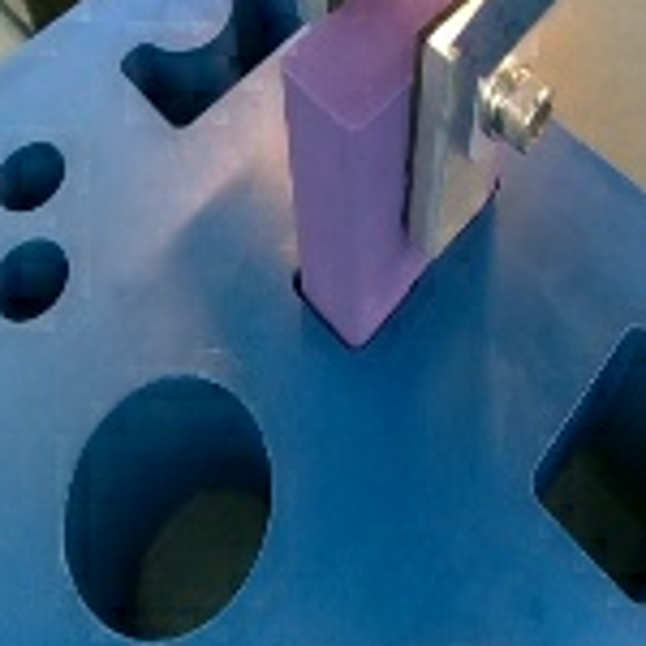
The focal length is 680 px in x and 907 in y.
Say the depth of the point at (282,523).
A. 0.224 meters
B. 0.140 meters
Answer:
B
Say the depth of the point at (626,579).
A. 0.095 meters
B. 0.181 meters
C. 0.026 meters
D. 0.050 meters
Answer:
B
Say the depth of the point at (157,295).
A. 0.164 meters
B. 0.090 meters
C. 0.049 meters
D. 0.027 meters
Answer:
A
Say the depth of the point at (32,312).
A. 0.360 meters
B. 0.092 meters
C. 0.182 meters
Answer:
C
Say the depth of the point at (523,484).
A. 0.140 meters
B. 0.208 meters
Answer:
A
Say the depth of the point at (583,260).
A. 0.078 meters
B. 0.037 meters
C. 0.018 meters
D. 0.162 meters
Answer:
D
